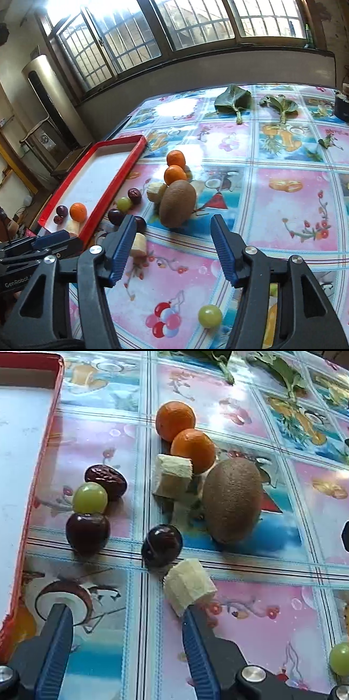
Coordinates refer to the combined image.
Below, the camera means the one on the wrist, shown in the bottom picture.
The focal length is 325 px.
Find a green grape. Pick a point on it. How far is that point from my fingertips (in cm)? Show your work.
Where the fingertips would meet: pixel (127, 613), depth: about 13.1 cm
Green grape: pixel (90, 497), depth: about 20.4 cm
Ahead = object depth - fingertip depth = 20.4 - 13.1 = 7.3 cm
Right of the fingertips: about -2.3 cm
Down from the fingertips: about -5.5 cm
Total distance = sqrt(ahead^2 + right^2 + down^2) = sqrt(7.3^2 + (-2.3)^2 + (-5.5)^2) = 9.4 cm
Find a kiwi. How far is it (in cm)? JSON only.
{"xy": [232, 499], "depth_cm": 20.0}
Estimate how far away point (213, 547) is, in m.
0.220
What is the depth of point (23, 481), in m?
0.222
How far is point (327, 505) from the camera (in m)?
0.270
